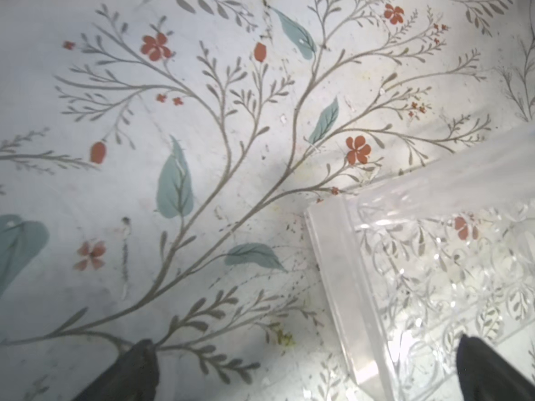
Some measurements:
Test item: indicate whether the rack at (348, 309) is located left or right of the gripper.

It's right for the rack at (348, 309).

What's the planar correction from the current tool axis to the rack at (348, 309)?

Go 2.0 cm to the right and 2.7 cm down.

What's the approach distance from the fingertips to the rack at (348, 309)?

Something like 4.2 cm.

